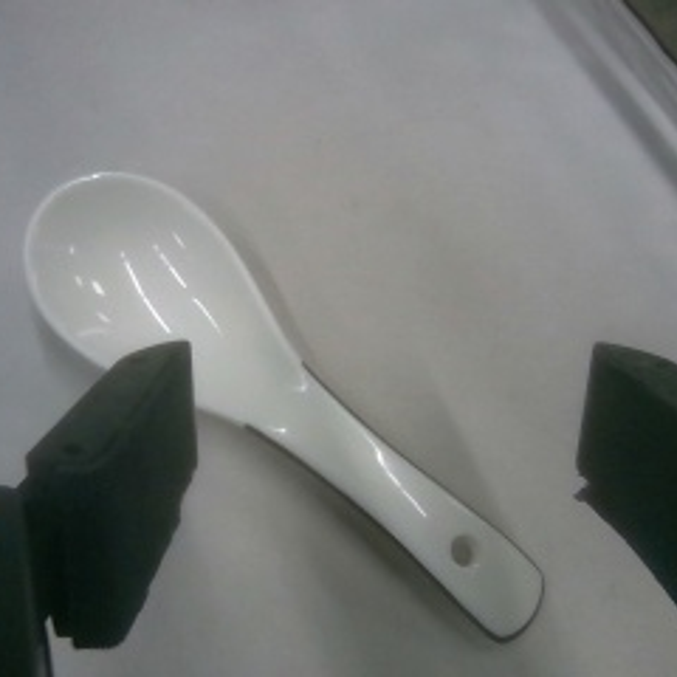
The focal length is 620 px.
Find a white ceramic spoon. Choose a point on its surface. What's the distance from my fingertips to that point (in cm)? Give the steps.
Where the fingertips would meet: at (380, 374), depth ≈ 11.2 cm
White ceramic spoon: at (258, 382), depth ≈ 14.0 cm
Forward = object depth - fingertip depth = 14.0 - 11.2 = 2.8 cm
Right of the fingertips ≈ -2.6 cm
Down from the fingertips ≈ 0.3 cm
Straight-line distance = sqrt(forward^2 + right^2 + down^2) = sqrt(2.8^2 + (-2.6)^2 + 0.3^2) = 3.8 cm
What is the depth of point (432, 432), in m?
0.140
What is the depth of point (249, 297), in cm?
14.6
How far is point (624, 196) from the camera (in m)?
0.166
